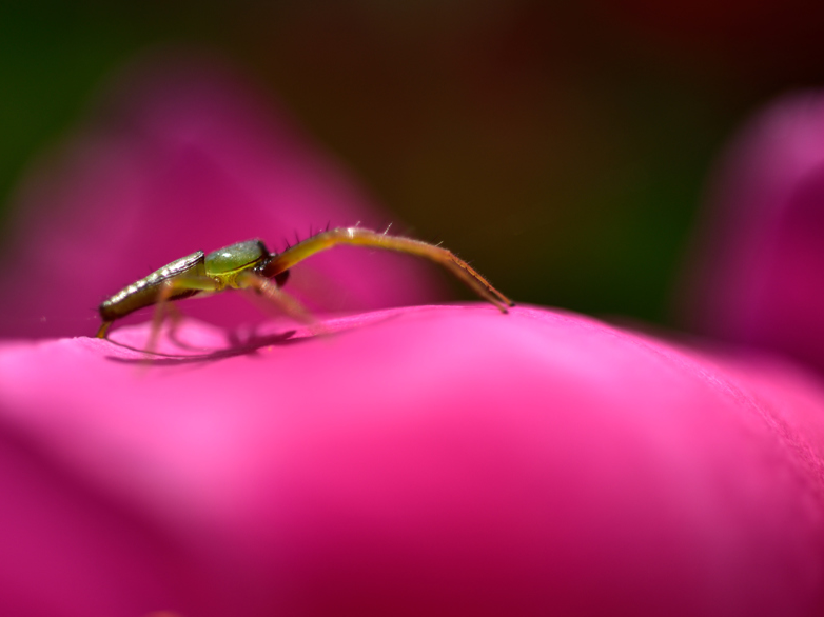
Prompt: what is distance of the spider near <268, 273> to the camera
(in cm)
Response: 6.0 cm

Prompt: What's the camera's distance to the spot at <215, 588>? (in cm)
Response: 4.0 cm

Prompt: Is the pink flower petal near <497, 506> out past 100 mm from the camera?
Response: no

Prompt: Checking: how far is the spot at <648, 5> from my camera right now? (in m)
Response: 0.087 m

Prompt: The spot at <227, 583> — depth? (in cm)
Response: 4.0 cm

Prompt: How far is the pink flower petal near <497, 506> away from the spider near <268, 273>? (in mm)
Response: 23 mm

